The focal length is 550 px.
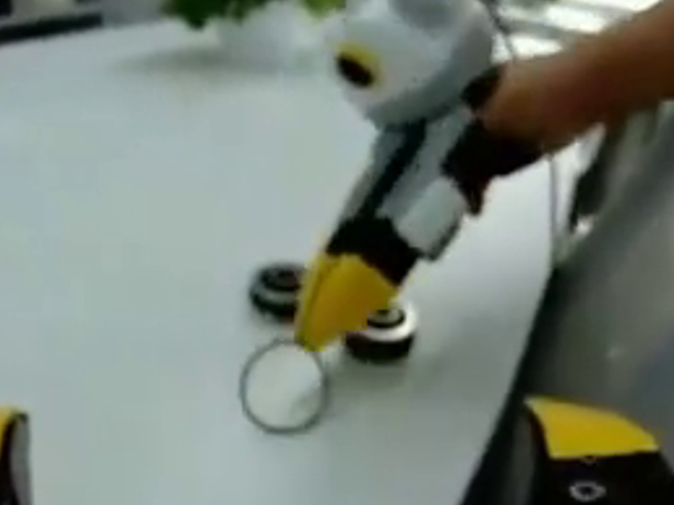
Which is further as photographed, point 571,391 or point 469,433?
point 571,391

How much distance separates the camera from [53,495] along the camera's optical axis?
20.0 cm

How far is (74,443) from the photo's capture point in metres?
0.226

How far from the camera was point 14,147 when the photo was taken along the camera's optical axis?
0.520 m

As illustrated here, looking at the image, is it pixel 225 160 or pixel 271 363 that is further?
pixel 225 160

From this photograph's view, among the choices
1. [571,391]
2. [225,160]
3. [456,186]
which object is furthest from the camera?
[225,160]

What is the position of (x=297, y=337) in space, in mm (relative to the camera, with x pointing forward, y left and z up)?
(260, 18, -40)

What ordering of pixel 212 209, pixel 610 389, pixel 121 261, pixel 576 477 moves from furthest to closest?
pixel 212 209, pixel 121 261, pixel 610 389, pixel 576 477

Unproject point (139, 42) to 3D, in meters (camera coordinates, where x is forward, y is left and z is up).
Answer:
(1.097, 0.433, 0.457)

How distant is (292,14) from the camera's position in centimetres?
92.9

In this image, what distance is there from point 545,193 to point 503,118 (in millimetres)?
292

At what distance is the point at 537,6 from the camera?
158.38 inches

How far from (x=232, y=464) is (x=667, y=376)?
0.708 ft

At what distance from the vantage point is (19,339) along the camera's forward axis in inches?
10.95

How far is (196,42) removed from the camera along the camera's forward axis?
1143mm

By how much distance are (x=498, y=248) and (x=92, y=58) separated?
2.831 feet

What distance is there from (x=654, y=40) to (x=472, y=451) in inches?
10.02

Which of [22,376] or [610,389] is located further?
[610,389]

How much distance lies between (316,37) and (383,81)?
112.7 centimetres

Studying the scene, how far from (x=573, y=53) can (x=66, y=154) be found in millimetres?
478

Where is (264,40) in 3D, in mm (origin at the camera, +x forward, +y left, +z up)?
(922, 125, 375)

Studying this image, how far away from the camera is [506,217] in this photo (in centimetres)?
48.8

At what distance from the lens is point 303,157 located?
0.569m
